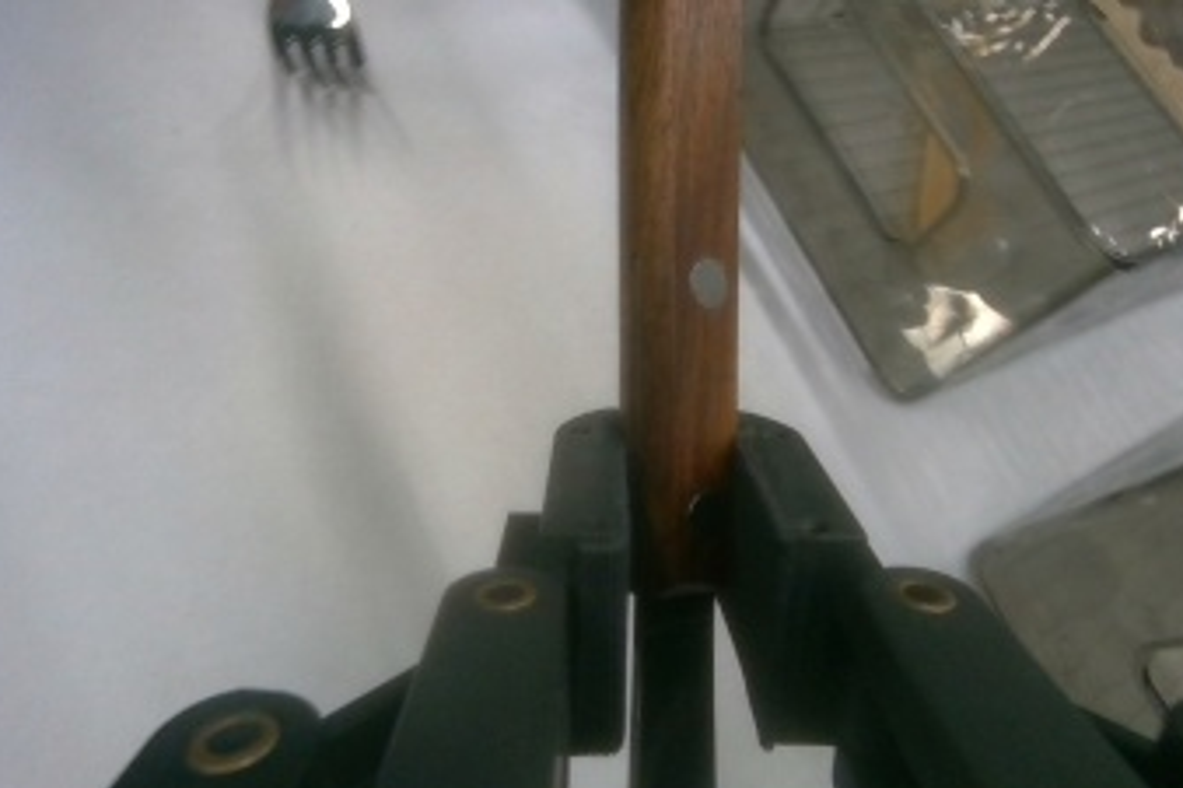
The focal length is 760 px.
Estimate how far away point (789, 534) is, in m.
0.07
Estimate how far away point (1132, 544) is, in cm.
17.0
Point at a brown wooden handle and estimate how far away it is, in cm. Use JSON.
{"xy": [680, 306], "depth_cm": 7.6}
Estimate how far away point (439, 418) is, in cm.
18.2
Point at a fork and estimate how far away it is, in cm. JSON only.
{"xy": [313, 50], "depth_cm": 21.2}
